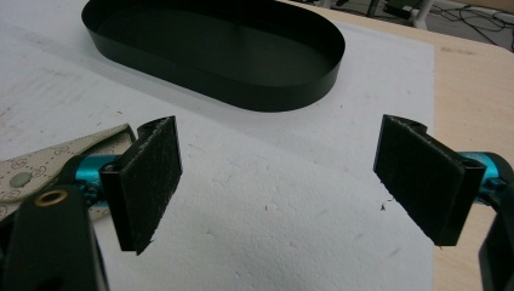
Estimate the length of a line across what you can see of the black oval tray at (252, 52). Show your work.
Real span ≈ 24.7 cm
Edges: (106, 55), (341, 55)
Span in pixels = 341 - 106 = 235 px
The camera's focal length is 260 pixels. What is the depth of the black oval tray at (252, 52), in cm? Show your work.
Distance from the camera = focal length · real span / span in pixels = 260 · 24.7 / 235 = 27.3 cm
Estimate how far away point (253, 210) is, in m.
0.179
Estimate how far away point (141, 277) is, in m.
0.151
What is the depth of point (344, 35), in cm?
33.5
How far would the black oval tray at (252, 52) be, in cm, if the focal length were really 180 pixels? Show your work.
Distance from the camera = focal length · real span / span in pixels = 180 · 24.7 / 235 = 18.9 cm
